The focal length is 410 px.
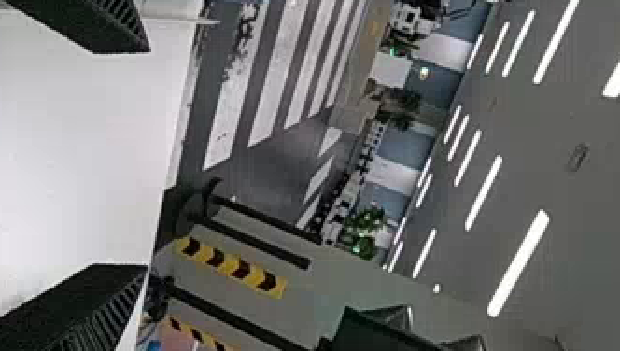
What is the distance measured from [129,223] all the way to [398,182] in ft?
50.521

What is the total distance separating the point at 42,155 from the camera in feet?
1.442

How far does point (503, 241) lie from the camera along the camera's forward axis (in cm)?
479.7

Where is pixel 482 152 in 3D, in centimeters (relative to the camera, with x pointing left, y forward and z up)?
(-312.4, 745.0, 43.1)

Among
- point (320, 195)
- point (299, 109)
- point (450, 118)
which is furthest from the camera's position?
point (450, 118)

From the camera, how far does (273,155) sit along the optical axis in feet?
14.186

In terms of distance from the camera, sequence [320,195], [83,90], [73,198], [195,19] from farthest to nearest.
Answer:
[320,195] → [195,19] → [73,198] → [83,90]

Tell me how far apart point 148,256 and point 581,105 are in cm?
453.2

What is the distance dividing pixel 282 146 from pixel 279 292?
7.151 ft

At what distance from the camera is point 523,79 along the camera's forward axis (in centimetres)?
656.7

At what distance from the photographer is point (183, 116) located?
2214mm

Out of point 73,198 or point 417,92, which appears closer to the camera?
point 73,198

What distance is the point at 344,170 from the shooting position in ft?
42.312

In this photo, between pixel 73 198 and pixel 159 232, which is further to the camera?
pixel 159 232

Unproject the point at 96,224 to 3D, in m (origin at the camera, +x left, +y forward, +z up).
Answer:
(0.311, 0.577, -0.072)

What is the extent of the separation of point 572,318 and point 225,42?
3.007 m

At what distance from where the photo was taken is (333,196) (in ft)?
36.040

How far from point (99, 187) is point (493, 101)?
8620mm

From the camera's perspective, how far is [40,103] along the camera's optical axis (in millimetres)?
410

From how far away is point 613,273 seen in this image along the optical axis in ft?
8.833

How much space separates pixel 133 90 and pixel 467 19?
50.113 feet

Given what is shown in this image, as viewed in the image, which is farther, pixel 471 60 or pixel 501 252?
pixel 471 60

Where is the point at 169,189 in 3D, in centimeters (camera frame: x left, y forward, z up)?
(83.2, 236.0, -8.2)
